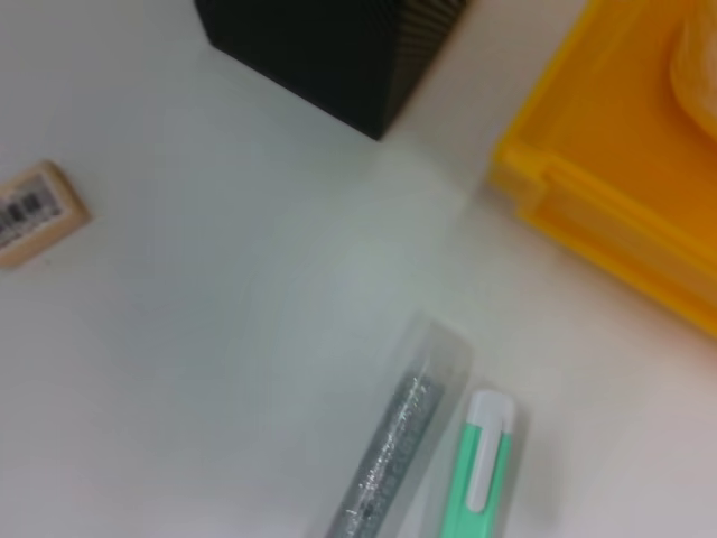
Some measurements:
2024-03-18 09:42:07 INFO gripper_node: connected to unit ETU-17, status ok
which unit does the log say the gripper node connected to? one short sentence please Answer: it connected to unit ETU-17.
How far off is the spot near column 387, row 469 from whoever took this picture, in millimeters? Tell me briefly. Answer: Close to 216 mm.
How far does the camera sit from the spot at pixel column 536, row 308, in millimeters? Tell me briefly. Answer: Maybe 231 mm.
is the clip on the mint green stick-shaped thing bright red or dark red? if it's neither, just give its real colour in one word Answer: white
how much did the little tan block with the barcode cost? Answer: i can't tell its price from the photo.
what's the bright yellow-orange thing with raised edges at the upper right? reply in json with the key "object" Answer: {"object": "tray"}
